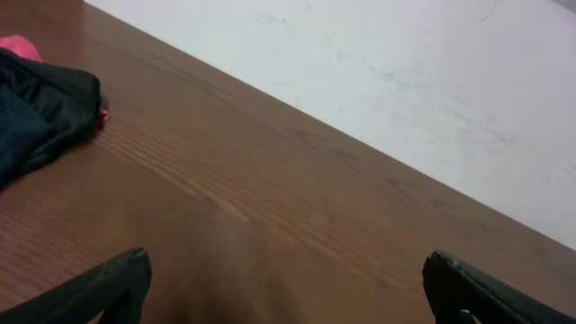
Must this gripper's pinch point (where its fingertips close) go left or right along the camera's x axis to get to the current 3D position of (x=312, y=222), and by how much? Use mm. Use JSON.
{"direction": "right", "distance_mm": 29}

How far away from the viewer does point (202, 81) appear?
54.3cm

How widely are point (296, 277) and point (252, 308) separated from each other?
5.9 centimetres

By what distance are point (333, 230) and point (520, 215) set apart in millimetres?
522

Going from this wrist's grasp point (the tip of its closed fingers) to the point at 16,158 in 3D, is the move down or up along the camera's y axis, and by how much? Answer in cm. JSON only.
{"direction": "up", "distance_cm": 3.7}

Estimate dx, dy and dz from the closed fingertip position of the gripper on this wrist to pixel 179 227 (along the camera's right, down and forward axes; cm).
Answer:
(-10.8, 3.0, 19.0)

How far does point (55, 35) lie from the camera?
461mm

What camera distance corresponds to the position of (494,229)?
565mm

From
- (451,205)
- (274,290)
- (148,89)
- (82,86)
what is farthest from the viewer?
(451,205)

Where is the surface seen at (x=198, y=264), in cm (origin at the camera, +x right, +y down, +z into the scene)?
(-8.4, 9.2, 26.4)

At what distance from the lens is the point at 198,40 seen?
600 millimetres

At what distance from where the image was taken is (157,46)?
58.4 cm

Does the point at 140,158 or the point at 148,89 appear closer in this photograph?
the point at 140,158

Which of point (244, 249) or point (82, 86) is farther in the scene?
point (82, 86)

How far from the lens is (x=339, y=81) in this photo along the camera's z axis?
0.580 metres

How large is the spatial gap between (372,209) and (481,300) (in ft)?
1.279

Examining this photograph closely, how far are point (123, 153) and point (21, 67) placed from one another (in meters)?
0.129

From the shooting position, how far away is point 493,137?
1.865ft

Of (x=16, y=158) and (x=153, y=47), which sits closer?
(x=16, y=158)

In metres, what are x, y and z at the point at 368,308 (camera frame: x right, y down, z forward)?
(0.081, 0.152, 0.303)

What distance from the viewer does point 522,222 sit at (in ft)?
2.109

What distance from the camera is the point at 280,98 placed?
621 mm

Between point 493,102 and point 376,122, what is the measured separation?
0.213 metres

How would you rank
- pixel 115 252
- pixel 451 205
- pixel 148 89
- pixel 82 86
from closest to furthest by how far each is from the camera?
1. pixel 115 252
2. pixel 82 86
3. pixel 148 89
4. pixel 451 205

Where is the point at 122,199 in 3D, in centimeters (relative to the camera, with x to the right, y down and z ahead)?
(-16.4, 3.6, 28.4)

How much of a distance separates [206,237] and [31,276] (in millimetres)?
131

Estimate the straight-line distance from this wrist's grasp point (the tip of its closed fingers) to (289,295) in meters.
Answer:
0.204
